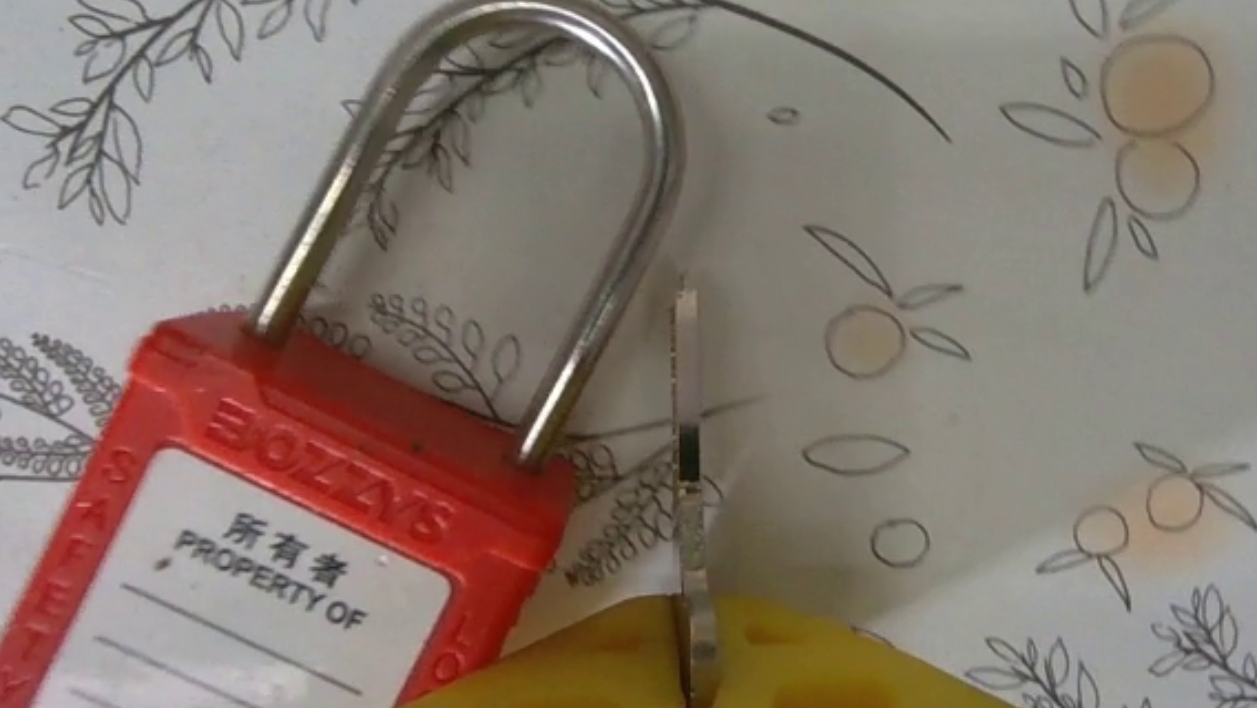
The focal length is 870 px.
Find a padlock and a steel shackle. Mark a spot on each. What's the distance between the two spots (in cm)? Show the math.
Padlock: at (299, 543), depth ~ 7.3 cm
Steel shackle: at (485, 12), depth ~ 8.8 cm
Offset across the image ~ 5.2 cm
Depth offset = 8.8 - 7.3 = 1.5 cm
Distance = sqrt(offset across the image**2 + depth offset**2) = sqrt(5.2**2 + 1.5**2) = 5.4 cm
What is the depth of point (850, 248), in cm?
9.3
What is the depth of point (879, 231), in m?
0.093
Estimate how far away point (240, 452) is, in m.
0.072
